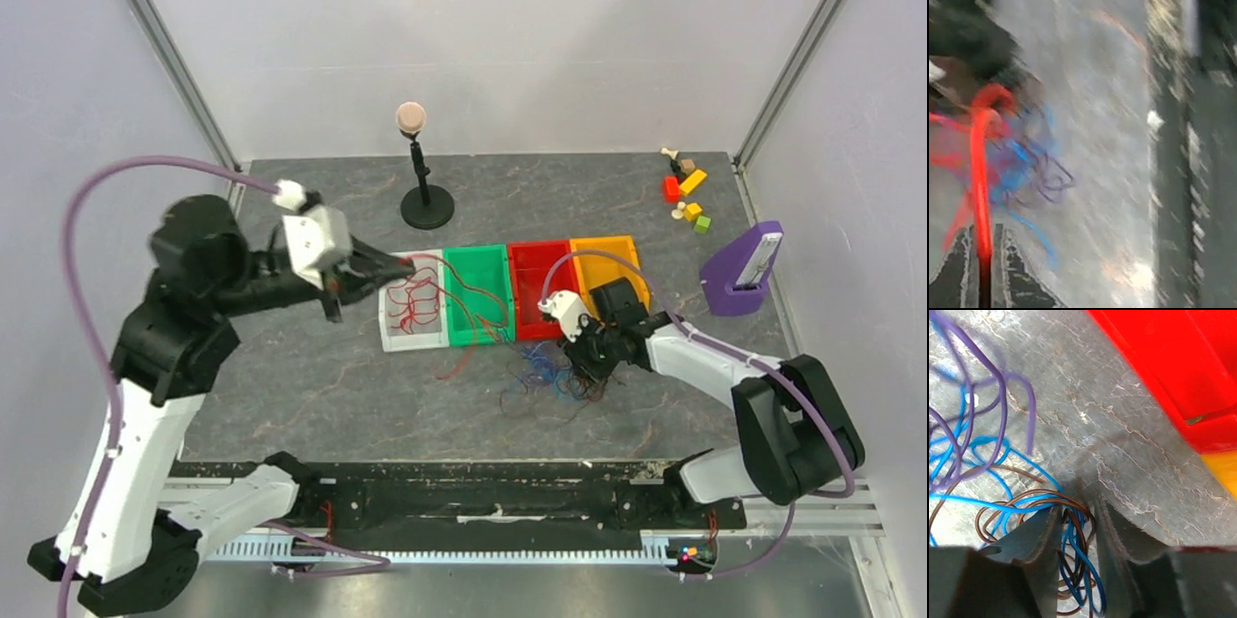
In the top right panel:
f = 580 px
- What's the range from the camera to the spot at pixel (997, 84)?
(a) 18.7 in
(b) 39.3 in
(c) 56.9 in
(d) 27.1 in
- (a) 18.7 in
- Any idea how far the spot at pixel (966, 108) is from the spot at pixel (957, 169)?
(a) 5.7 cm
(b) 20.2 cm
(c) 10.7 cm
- (c) 10.7 cm
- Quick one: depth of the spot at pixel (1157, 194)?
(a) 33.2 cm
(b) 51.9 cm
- (b) 51.9 cm
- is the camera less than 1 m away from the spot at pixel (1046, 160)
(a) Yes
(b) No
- (a) Yes
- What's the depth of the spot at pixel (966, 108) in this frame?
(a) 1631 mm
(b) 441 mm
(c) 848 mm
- (b) 441 mm
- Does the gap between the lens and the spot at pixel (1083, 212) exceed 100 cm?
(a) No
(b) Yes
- (a) No
